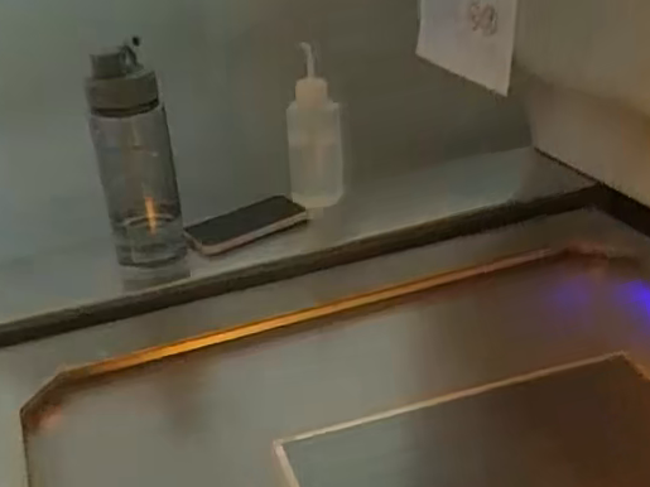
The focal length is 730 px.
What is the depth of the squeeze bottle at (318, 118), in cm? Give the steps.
Edges: (308, 43), (320, 212)
Physical size: about 23.8 cm
Apparent size = sqrt((320 - 308)^2 + (212 - 43)^2) = 169 px
Depth = focal length * physical size / apparent size = 730 * 23.8 / 169 = 102.8 cm
